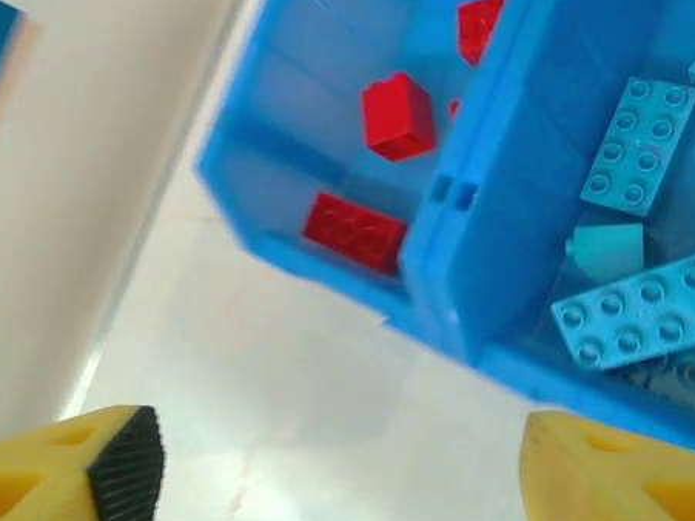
Prompt: Panning which way, left or right, would carry the small teal-blue plastic lego brick at (x=652, y=114) out of view before it ever reaches the centre?
Response: left

Prompt: Taking error as where the robot ended minus where it should be, in image x increasing rightward: if it should be at the long red plastic brick at (x=365, y=235) but ended at the small teal-blue plastic lego brick at (x=652, y=114), is the error positive or negative?
Response: positive

